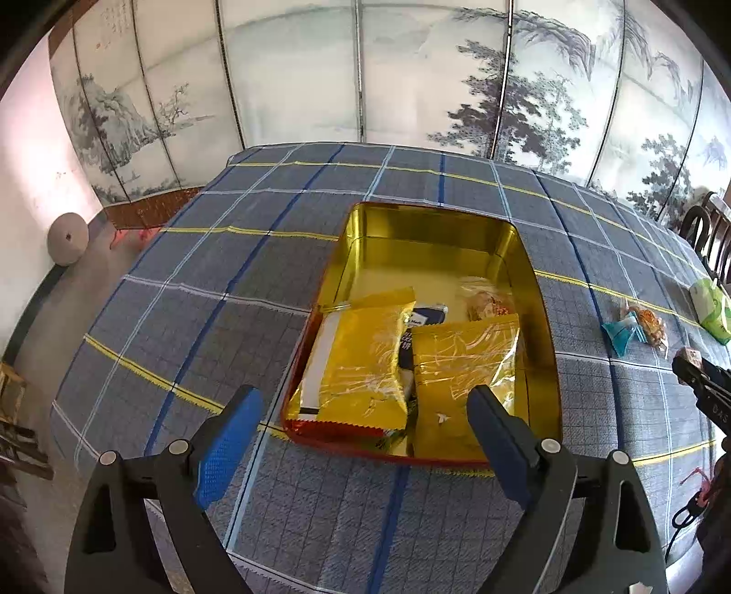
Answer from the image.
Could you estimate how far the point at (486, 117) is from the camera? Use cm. 71.9
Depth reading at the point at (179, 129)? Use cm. 85.9
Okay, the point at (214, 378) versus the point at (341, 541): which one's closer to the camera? point at (341, 541)
